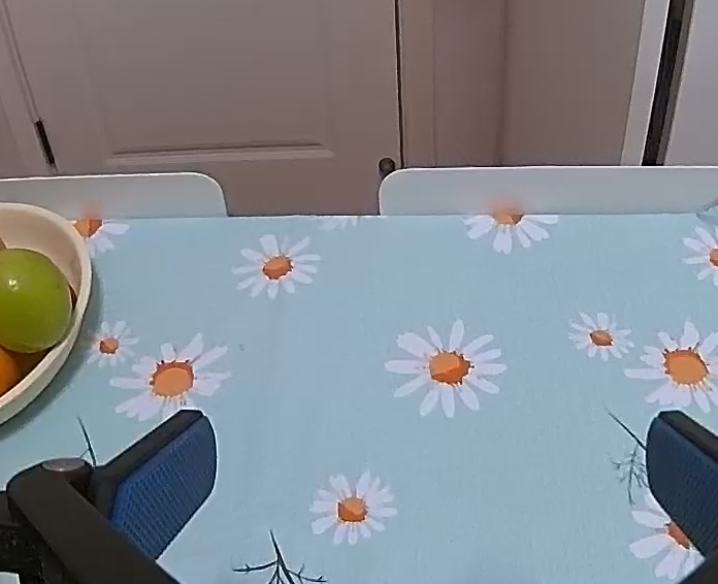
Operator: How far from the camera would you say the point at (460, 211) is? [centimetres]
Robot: 49.7 cm
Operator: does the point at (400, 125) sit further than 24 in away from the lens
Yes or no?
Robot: yes
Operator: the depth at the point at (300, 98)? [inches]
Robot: 56.4 in
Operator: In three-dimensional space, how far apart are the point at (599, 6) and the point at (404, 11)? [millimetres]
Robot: 760 mm
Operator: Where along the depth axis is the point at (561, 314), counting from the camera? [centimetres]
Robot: 43.7 cm
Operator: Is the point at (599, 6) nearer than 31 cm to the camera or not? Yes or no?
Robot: no
